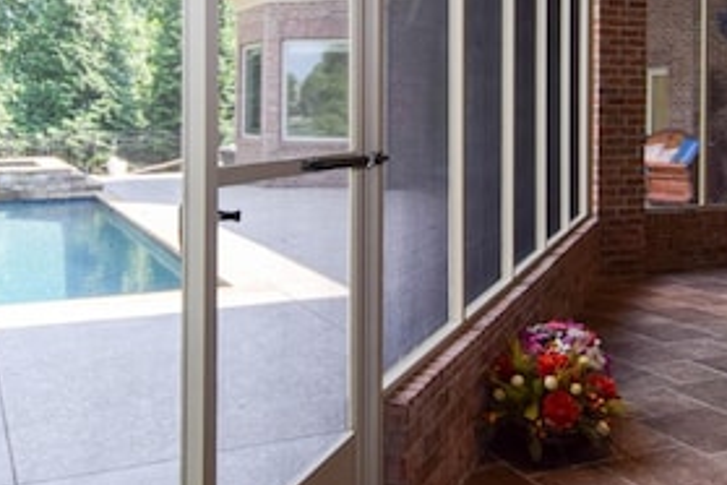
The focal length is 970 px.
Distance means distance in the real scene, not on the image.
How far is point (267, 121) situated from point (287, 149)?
12 centimetres

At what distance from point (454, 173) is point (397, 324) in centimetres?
70

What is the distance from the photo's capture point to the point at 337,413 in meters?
2.55

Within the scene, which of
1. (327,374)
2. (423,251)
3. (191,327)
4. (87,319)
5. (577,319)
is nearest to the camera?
(87,319)

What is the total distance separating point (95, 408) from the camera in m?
1.57

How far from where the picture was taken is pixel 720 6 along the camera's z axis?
7.74 m

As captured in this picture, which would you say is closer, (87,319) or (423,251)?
(87,319)

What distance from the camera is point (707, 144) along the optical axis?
7.82 m

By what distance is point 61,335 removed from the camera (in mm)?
1455

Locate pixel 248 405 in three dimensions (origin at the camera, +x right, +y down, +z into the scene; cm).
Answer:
(-24, 34, 211)

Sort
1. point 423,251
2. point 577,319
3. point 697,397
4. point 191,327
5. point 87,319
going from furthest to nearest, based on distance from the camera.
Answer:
point 577,319
point 697,397
point 423,251
point 191,327
point 87,319

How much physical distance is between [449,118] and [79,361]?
2074 mm

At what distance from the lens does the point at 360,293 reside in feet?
8.54

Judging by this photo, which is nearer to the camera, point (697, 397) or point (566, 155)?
point (697, 397)

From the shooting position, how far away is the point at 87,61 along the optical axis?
146cm

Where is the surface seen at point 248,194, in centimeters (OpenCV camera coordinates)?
(-25, -11, 209)

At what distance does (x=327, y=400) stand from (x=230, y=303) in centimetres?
59

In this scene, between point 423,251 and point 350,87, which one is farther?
point 423,251

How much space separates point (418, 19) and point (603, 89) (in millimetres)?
4387

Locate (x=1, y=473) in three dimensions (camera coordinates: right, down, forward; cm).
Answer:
(-49, 31, 137)

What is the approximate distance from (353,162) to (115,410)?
1.06 m

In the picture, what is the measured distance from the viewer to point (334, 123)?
2448mm

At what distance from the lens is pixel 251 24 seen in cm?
205
